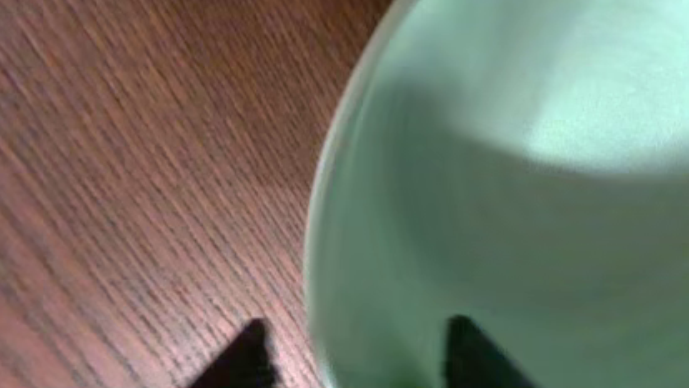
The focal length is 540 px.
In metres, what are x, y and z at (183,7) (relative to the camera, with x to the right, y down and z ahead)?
(-0.029, -0.034, 0.097)

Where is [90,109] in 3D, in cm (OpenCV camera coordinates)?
(-4.8, -1.6, 10.4)

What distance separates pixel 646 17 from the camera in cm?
9.3

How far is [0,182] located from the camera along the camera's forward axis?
10.8 cm

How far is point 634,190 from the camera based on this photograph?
10.6cm

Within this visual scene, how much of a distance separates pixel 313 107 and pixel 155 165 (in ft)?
0.11

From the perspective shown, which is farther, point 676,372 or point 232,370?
point 676,372

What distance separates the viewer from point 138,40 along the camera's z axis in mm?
99

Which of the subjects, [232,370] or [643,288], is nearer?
[232,370]

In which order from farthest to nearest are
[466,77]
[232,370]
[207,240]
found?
1. [207,240]
2. [466,77]
3. [232,370]

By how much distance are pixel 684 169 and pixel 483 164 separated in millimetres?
41

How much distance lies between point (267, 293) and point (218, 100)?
4.5 centimetres

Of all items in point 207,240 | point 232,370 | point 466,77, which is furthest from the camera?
point 207,240

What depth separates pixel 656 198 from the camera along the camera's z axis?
10.7 cm

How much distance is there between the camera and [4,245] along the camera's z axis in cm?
11.3

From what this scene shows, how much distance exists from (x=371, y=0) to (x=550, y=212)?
0.178 ft

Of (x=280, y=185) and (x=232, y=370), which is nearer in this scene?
(x=232, y=370)

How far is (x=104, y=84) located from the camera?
10.2 cm

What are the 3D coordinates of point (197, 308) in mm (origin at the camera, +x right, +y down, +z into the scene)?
(-33, 25, 124)

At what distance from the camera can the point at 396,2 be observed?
0.319ft

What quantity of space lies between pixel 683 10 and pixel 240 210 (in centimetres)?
9.3

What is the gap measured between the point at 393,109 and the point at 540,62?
0.03m

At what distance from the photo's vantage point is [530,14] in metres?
0.09
